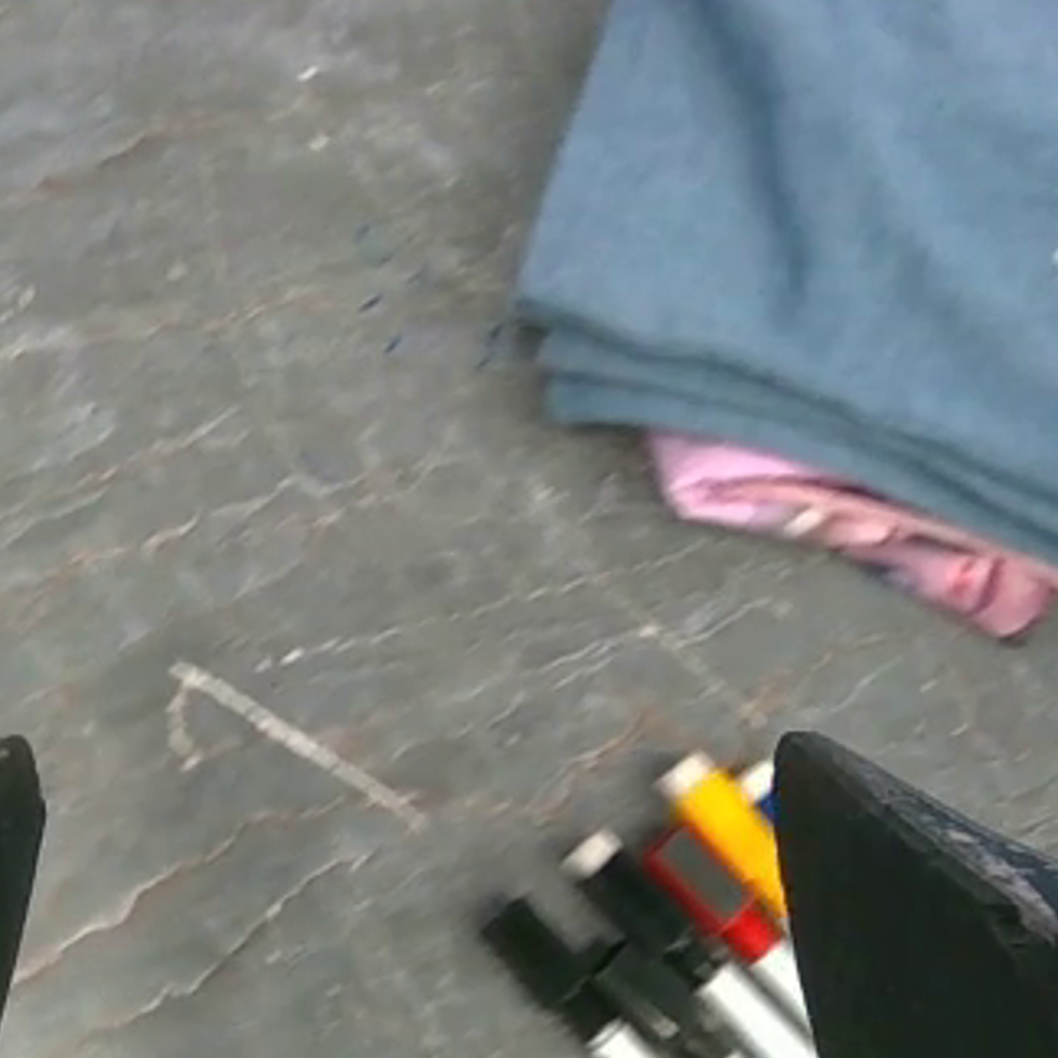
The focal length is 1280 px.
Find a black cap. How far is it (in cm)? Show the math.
Location: (520, 938)
Edges: (490, 910), (614, 1016)
Apparent size = sqrt((614 - 490)**2 + (1016 - 910)**2) = 163 px
True size ~ 3.5 cm
Depth = focal length * true size / apparent size = 1280 * 3.5 / 163 = 27.5 cm
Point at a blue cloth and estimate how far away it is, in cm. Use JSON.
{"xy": [942, 210], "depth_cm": 31.2}
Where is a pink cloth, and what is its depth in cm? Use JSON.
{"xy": [739, 488], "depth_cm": 31.8}
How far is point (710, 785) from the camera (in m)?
0.29
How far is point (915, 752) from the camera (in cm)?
31.7
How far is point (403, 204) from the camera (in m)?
0.35
